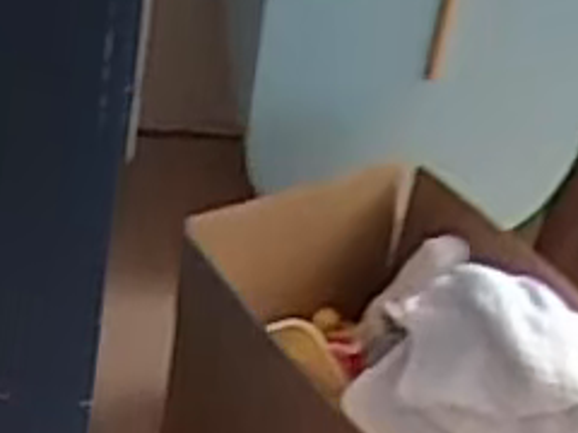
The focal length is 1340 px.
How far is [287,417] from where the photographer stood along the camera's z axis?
5.811 feet

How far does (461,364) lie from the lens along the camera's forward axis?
168.6 centimetres

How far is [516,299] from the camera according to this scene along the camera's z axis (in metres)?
1.742

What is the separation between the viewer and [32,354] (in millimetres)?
1134

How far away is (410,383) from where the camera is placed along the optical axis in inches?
65.41

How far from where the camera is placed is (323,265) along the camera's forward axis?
2.282 meters

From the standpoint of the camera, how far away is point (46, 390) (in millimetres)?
1175

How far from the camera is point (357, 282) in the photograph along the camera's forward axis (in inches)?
92.29

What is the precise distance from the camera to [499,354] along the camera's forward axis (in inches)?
67.05

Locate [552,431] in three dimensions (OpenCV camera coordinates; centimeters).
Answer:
(31.4, 26.1, 168.7)

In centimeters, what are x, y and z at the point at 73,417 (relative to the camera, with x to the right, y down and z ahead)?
(-19.5, 18.3, 120.7)
